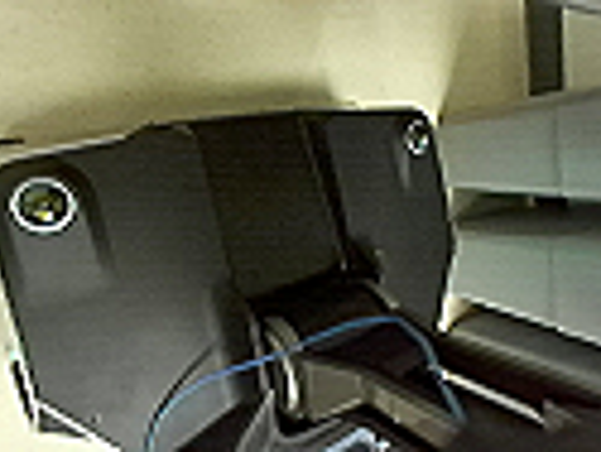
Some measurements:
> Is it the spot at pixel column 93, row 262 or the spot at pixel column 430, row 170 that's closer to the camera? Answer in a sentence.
The nearer to the camera, of the spot at pixel column 93, row 262 and the spot at pixel column 430, row 170, is the spot at pixel column 93, row 262.
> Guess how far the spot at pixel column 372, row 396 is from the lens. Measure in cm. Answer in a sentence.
The distance from the camera to the spot at pixel column 372, row 396 is 40.1 centimetres.
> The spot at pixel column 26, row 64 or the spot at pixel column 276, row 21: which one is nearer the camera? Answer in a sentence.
In the depth comparison of the spot at pixel column 26, row 64 and the spot at pixel column 276, row 21, the closer one is the spot at pixel column 26, row 64.
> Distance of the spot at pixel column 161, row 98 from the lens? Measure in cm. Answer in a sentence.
Along the camera's viewing axis, the spot at pixel column 161, row 98 is 79.5 centimetres out.
